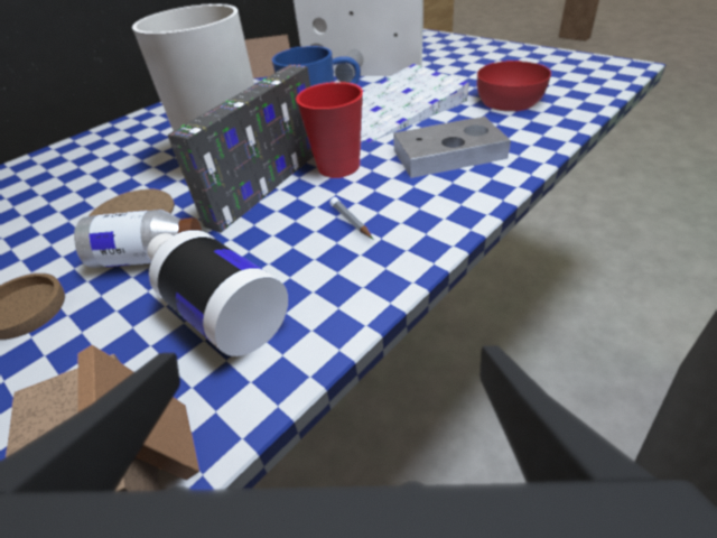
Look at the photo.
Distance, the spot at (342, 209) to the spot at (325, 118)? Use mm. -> 103
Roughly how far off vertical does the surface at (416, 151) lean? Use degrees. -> 89
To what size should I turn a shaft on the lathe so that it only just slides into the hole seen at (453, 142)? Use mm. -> 29
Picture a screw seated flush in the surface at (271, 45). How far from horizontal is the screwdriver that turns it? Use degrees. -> 0
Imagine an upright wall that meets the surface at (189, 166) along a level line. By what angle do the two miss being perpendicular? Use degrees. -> 90
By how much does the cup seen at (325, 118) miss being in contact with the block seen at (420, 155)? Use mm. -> 47
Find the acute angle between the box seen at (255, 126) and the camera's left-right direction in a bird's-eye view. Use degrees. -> 60
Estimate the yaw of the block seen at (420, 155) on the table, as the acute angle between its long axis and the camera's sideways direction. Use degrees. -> 13
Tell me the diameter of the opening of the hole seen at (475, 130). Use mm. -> 31
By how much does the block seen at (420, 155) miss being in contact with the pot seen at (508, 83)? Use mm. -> 65
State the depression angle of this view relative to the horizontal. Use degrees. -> 42
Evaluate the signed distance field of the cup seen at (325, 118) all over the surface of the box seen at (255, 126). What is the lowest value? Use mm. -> 7
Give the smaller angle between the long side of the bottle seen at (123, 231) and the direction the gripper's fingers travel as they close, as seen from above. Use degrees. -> 1
